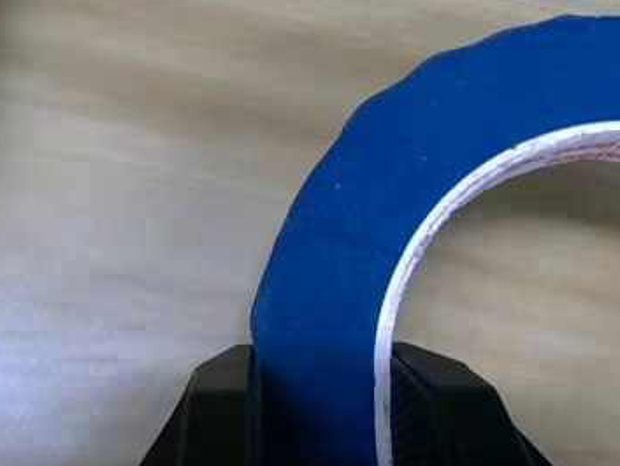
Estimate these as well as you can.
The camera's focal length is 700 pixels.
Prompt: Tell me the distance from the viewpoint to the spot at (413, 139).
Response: Approximately 4.0 inches.

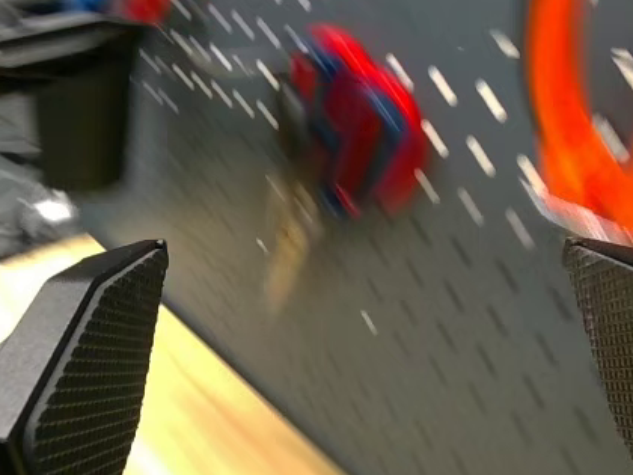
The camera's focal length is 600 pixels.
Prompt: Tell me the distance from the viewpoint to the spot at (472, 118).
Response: Approximately 9.1 inches.

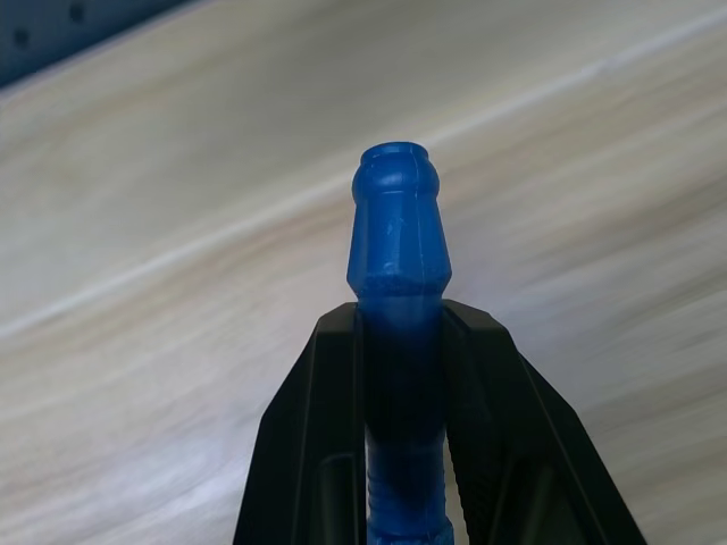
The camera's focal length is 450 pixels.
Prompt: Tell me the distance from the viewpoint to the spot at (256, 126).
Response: Approximately 7.2 inches.

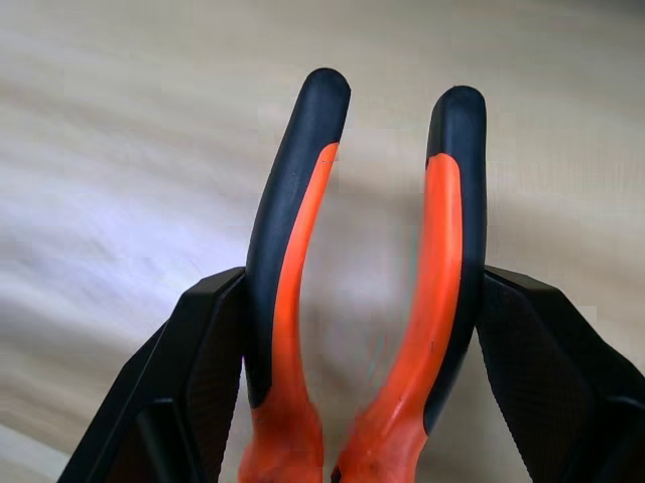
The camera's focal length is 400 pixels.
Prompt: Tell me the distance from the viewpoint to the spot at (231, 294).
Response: Approximately 3.1 inches.

